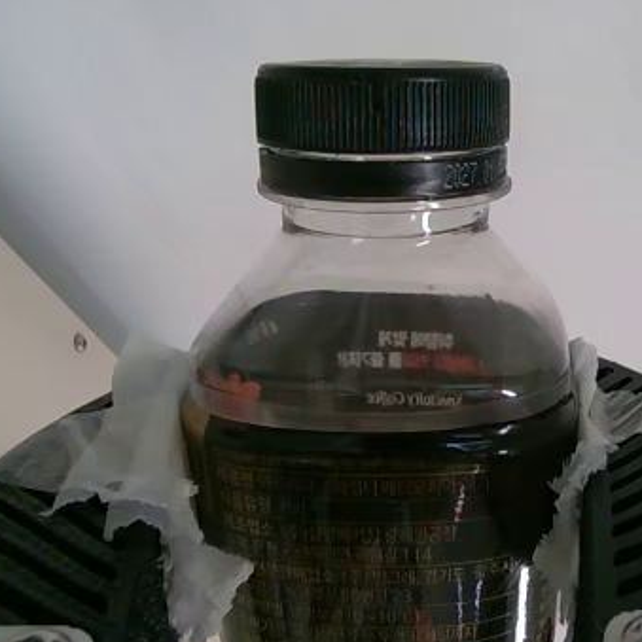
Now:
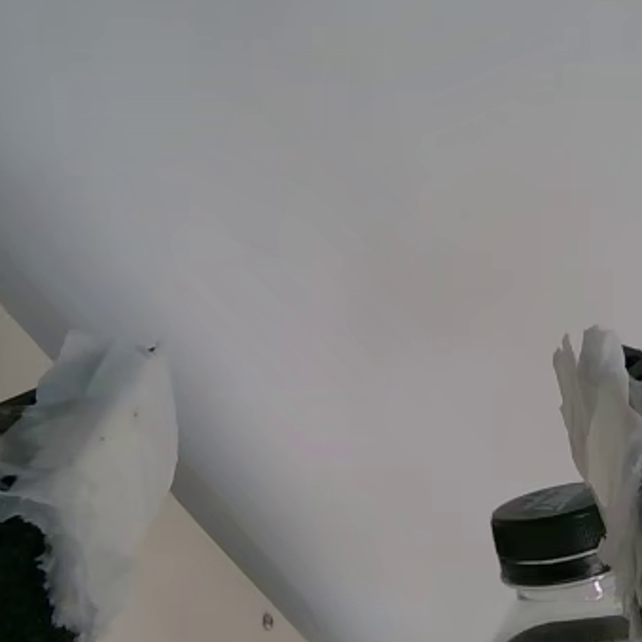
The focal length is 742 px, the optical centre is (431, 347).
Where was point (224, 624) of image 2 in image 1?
[12, 329]
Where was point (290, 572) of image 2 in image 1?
[99, 286]
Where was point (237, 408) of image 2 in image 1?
[10, 65]
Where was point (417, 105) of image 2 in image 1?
out of view
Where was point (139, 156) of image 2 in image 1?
out of view
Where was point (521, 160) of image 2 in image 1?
out of view
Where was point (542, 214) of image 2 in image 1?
out of view
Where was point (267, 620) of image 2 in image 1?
[70, 332]
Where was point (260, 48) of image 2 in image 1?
out of view
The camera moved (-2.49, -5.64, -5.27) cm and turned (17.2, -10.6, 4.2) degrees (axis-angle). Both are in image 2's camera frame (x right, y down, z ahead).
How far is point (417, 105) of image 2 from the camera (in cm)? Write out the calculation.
Match in image 1: out of view, so can't triangulate
Depth ≈ 40.0 cm
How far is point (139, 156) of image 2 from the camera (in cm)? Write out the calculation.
Match in image 1: out of view, so can't triangulate
Depth ≈ 42.8 cm
